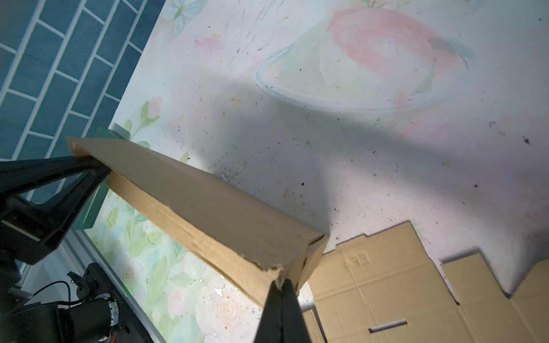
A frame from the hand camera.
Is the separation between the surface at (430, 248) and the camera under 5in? No.
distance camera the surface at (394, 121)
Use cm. Approx. 23.7cm.
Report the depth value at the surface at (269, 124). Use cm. Approx. 29.6cm.
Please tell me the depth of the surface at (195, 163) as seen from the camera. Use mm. Approx. 335mm.
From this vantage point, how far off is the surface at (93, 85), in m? Approx. 0.435m.
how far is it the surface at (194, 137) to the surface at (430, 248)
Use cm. Approx. 37.0cm.
